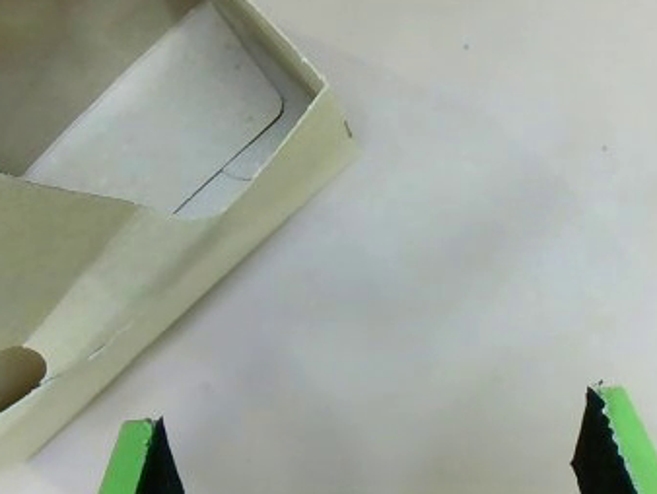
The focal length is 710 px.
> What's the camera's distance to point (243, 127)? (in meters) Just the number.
0.246
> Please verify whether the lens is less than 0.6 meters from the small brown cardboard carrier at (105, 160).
yes
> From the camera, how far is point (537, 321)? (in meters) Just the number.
0.227
